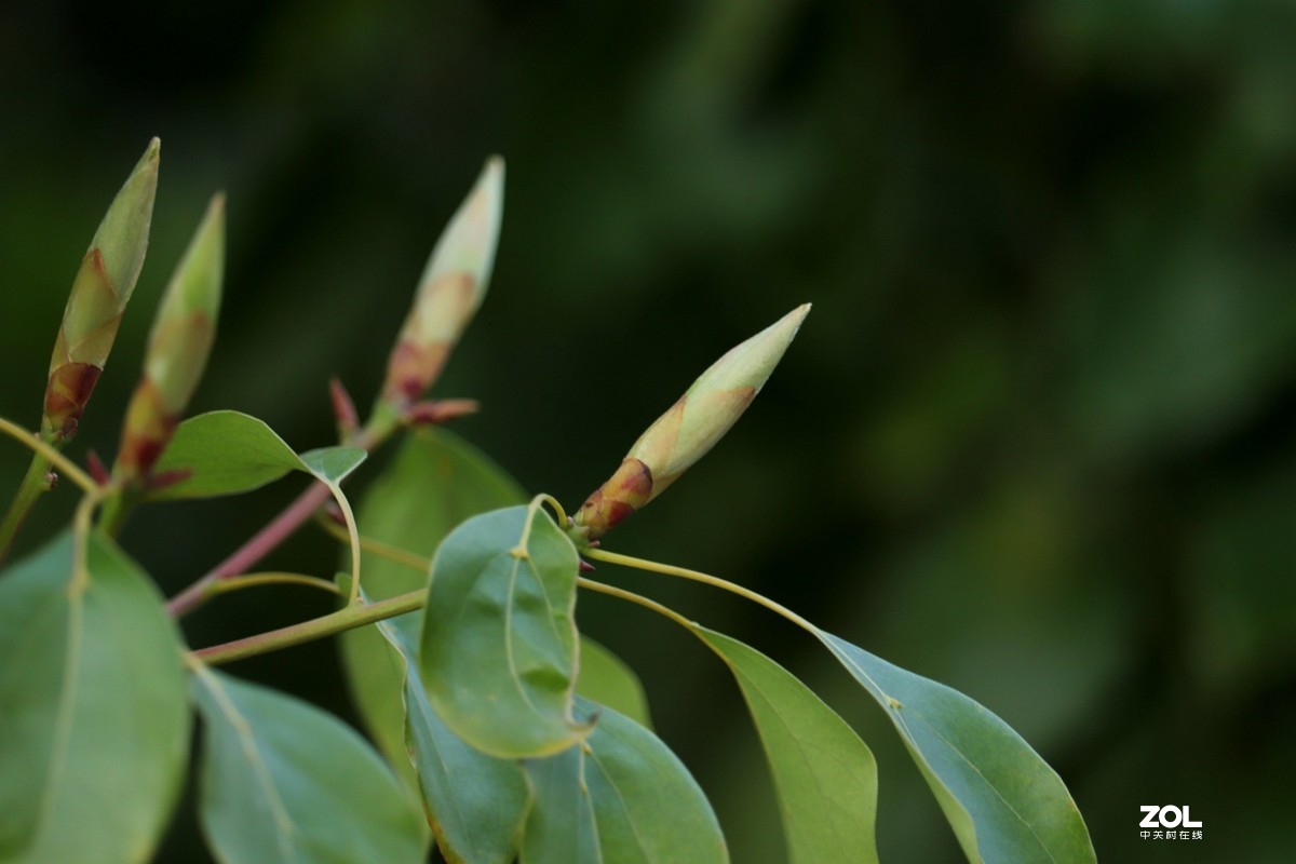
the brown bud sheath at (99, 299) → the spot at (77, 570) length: 41 mm
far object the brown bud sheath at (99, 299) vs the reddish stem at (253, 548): the reddish stem
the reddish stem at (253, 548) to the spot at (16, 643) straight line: 70 mm
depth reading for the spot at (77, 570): 156 mm
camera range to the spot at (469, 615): 169 mm
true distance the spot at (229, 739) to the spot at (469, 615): 21 mm
